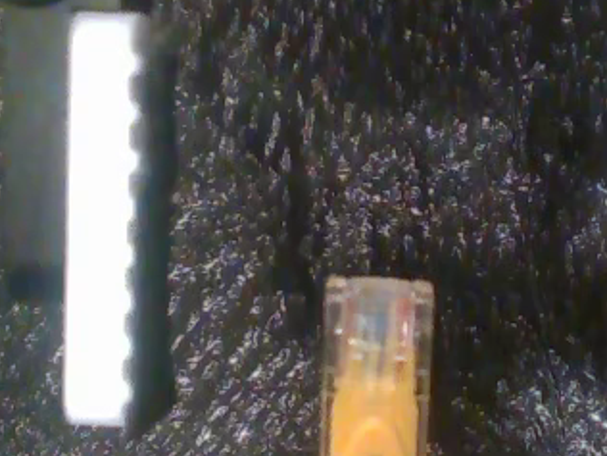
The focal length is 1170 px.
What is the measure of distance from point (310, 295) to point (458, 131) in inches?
2.96

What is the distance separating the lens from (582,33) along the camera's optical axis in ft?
1.313

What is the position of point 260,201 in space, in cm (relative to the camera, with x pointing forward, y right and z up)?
(40.4, -1.5, 0.9)

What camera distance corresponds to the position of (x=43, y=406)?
1.305ft

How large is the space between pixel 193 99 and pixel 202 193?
0.034 meters

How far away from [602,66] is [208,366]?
0.550ft

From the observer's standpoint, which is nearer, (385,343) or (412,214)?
(385,343)

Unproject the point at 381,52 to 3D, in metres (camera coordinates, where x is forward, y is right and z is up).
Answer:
(0.408, 0.027, 0.060)

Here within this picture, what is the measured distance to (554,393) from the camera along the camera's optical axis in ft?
1.233

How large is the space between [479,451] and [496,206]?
82 millimetres

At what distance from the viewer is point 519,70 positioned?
40.0 cm

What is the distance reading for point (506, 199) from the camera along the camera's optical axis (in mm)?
392

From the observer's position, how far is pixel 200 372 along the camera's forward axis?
0.393 m

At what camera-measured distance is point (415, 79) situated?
1.327 ft

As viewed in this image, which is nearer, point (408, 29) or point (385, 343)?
point (385, 343)

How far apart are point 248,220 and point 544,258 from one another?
101 millimetres

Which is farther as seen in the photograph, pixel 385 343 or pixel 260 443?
pixel 260 443

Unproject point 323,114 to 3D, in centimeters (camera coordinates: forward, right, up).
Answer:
(40.7, 0.7, 3.9)

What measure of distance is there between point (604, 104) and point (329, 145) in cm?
9.4

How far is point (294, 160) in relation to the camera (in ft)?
1.329

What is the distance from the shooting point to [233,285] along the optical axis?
398 mm
